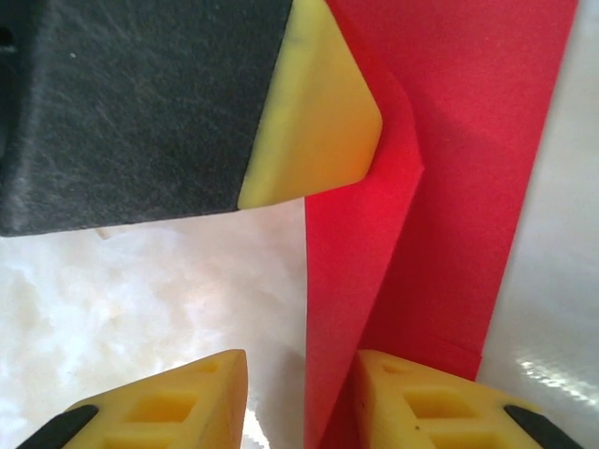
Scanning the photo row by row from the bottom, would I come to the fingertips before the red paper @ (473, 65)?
yes
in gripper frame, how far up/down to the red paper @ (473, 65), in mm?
up by 69 mm
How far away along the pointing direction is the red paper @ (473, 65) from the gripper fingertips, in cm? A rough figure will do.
approx. 4 cm
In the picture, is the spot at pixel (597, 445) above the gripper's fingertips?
no
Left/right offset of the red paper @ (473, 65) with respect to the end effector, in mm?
right by 45 mm
